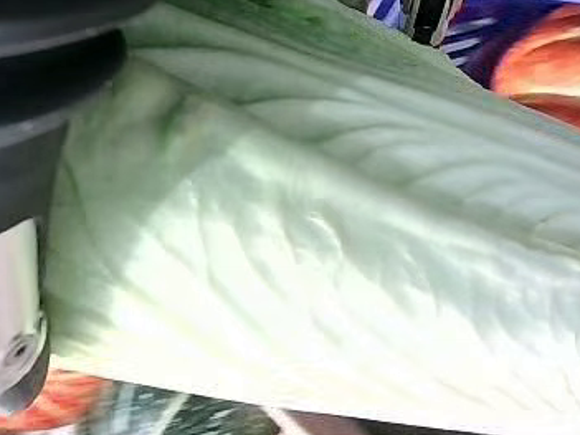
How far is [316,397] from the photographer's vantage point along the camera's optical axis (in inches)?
4.59

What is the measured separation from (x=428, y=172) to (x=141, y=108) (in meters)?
0.056

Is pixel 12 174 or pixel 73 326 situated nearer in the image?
pixel 12 174

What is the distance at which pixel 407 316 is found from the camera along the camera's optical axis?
4.15 inches

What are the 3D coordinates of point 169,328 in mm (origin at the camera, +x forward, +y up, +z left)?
(101, -21, 23)

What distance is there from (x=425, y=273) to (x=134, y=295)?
0.056 m

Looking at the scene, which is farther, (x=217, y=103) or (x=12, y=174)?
(x=217, y=103)

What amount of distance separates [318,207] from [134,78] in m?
0.039

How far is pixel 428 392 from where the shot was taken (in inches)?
4.55

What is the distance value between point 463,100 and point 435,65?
1.3 cm

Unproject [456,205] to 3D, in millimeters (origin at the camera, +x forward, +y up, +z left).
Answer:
(104, 2, -33)

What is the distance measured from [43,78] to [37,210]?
21 millimetres

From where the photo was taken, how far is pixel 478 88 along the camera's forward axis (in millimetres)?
121

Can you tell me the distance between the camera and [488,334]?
109 millimetres

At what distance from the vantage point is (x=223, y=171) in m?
0.092

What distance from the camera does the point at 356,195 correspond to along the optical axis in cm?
9.8

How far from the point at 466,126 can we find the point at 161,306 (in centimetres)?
7.3

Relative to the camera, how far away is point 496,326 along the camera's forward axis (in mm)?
109

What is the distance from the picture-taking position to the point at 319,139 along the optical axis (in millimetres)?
100

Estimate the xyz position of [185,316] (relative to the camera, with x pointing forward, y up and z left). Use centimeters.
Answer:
(10.0, -1.9, 2.0)
